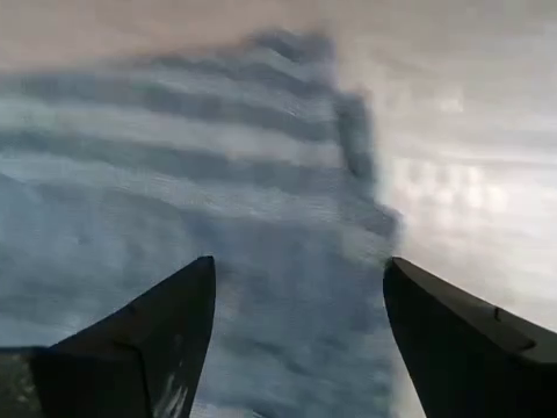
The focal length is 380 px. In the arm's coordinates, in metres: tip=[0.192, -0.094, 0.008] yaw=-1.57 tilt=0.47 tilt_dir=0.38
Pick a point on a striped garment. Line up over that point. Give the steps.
Striped garment: pixel (158, 174)
Going straight down, the gripper lands at: (306, 270)
Error right in the image ≈ -0.054 m
Error up in the image ≈ 0.034 m
Image right, in the arm's axes = (cos(yaw), sin(yaw)) = (cos(-1.57), sin(-1.57)) = (0.001, -1.000)
Image up, in the arm's axes = (-sin(yaw), cos(yaw)) = (1.000, 0.001)
Move = error right * image right + error up * image up = -0.054 * (0.001, -1.000) + 0.034 * (1.000, 0.001) = (0.034, 0.054) m
Target = tip + move = (0.192, -0.094) + (0.034, 0.054) = (0.226, -0.040) m
Distance to move = sqrt(0.034^2 + 0.054^2) = 0.064 m
Already lined up (within 0.02 m)? 0.064 >= 0.02, so no
